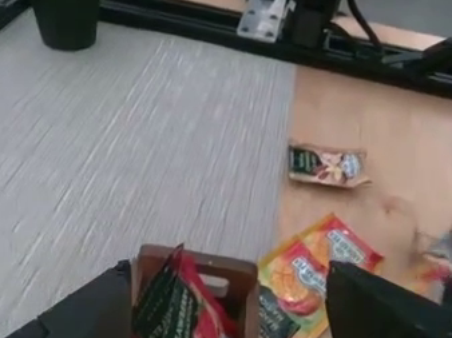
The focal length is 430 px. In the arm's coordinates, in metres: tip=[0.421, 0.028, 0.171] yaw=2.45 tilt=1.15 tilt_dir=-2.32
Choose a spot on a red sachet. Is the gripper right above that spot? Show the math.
Red sachet: pixel (182, 335)
Where the gripper would land: below the image
Offset right in the image ≈ 0.002 m
Offset up in the image ≈ 0.040 m
Image right, in the arm's axes = (cos(yaw), sin(yaw)) = (cos(2.45), sin(2.45)) = (-0.770, 0.638)
Image up, in the arm's axes = (-sin(yaw), cos(yaw)) = (-0.638, -0.770)
Move = offset right * image right + offset up * image up = 0.002 * (-0.770, 0.638) + 0.040 * (-0.638, -0.770) = (-0.027, -0.030) m
Goal = tip + move = (0.421, 0.028) + (-0.027, -0.030) = (0.394, -0.002) m
Length of the move = sqrt((-0.027)^2 + (-0.030)^2) = 0.040 m
Lined up (within 0.02 m)? 0.040 >= 0.02, so no
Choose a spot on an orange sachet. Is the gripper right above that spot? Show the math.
Orange sachet: pixel (309, 282)
Where the gripper would land: below the image
Offset right in the image ≈ 0.101 m
Offset up in the image ≈ 0.118 m
Image right, in the arm's axes = (cos(yaw), sin(yaw)) = (cos(2.45), sin(2.45)) = (-0.770, 0.638)
Image up, in the arm's axes = (-sin(yaw), cos(yaw)) = (-0.638, -0.770)
Move = offset right * image right + offset up * image up = 0.101 * (-0.770, 0.638) + 0.118 * (-0.638, -0.770) = (-0.153, -0.026) m
Goal = tip + move = (0.421, 0.028) + (-0.153, -0.026) = (0.268, 0.002) m
Length of the move = sqrt((-0.153)^2 + (-0.026)^2) = 0.155 m
Lined up (within 0.02 m)? 0.155 >= 0.02, so no
